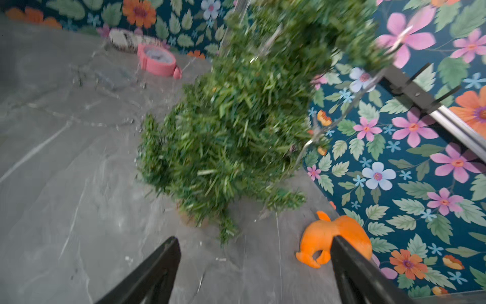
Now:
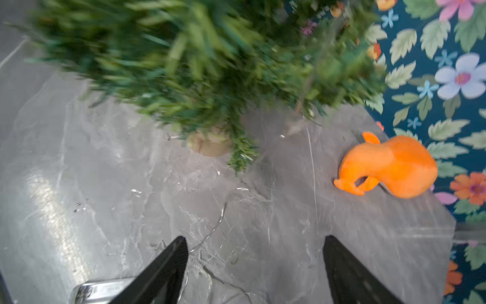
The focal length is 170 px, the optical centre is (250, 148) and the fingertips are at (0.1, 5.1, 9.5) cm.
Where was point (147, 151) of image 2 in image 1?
[144, 221]
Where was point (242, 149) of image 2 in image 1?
[227, 227]
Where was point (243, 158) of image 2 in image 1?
[227, 233]
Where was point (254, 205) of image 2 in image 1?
[229, 276]
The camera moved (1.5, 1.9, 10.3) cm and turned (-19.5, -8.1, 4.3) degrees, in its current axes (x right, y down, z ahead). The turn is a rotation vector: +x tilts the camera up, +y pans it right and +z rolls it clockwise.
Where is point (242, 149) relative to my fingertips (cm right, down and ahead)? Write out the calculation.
In image 1: (227, 227)
Lens distortion: small, but non-square pixels can throw off triangulation
Estimated depth ≈ 16.6 cm
Right of the camera = (x - centre x) * depth / focal length = (242 - 250) * 16.6 / 170 = -0.8 cm
Down from the camera = (y - centre y) * depth / focal length = (149 - 148) * 16.6 / 170 = 0.1 cm
Offset = (right, down, depth) - fingertips = (-0.8, 0.1, 16.6) - (0.1, 5.1, 9.5) = (-0.9, -5.0, 7.1) cm
Is that point where the fingertips would close? no
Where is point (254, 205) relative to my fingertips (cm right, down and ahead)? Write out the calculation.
In image 1: (229, 276)
Lens distortion: small
Corrected for the turn = (229, 276) rotated by (19.5, 8.1, -4.3) degrees = (261, 201)
Shift in x = 261 - 254 = 7 px, too small to triangulate
Estimated depth ≈ 28.0 cm
Right of the camera ≈ 0.7 cm
Down from the camera ≈ 8.8 cm
Offset = (right, down, depth) - fingertips = (0.7, 8.8, 28.0) - (0.1, 5.1, 9.5) = (0.6, 3.7, 18.5) cm
Is that point where the fingertips would close? no
